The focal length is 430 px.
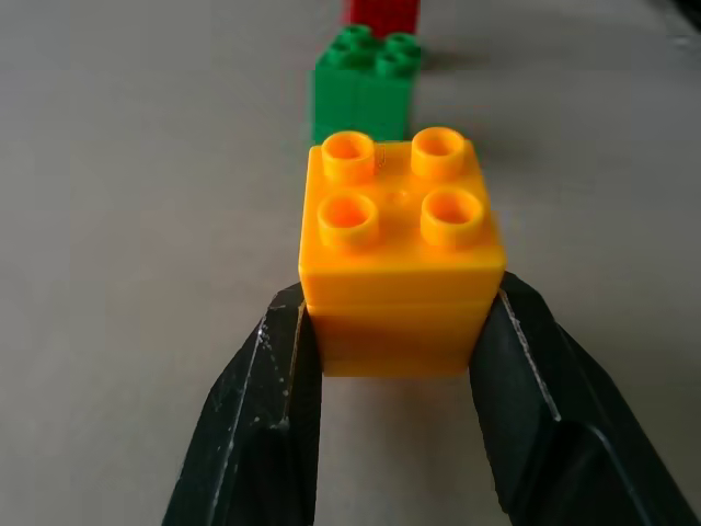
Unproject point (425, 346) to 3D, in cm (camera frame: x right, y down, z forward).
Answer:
(1.4, 1.6, 8.3)

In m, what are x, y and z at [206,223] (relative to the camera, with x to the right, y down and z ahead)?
(-0.044, -0.013, 0.131)

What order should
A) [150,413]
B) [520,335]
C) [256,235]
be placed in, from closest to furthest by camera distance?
[520,335], [150,413], [256,235]

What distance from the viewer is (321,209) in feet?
0.233

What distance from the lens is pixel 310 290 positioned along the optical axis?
73 mm

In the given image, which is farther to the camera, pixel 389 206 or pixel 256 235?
pixel 256 235

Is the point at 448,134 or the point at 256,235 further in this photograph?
the point at 256,235

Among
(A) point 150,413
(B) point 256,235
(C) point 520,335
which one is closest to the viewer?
(C) point 520,335

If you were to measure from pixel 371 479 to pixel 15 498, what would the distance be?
6.7 centimetres

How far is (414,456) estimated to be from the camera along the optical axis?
7.5 centimetres

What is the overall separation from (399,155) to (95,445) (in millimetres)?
85

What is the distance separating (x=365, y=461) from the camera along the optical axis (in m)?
0.075

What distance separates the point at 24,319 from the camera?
106 mm

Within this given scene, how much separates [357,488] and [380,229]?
45 millimetres

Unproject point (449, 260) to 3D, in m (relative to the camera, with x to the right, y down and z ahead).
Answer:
(0.016, -0.001, 0.069)

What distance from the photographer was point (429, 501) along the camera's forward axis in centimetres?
7.2

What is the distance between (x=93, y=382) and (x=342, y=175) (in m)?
0.073

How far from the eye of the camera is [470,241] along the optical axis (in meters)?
0.069

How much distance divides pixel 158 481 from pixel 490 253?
7.4cm

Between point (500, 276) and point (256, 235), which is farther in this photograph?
point (256, 235)

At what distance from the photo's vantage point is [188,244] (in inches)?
4.92

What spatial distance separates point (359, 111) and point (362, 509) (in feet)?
0.369

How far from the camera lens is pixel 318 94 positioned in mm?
137
